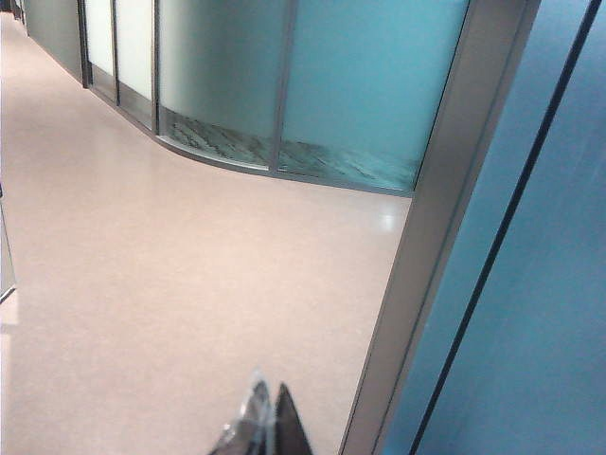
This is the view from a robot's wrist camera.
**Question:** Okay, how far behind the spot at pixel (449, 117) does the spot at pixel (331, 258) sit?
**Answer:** 1.48 m.

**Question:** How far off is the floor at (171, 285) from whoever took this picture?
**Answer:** 1.43 m.

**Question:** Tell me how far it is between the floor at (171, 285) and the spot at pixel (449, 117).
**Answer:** Approximately 1.31 m.

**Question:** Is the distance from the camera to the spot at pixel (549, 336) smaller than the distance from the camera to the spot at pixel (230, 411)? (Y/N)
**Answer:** Y

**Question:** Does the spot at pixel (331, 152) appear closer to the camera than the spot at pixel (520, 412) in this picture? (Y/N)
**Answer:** N

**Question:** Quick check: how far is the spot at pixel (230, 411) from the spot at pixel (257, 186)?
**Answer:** ~1.36 m

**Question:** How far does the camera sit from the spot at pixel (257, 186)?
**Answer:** 2.24 m or so.

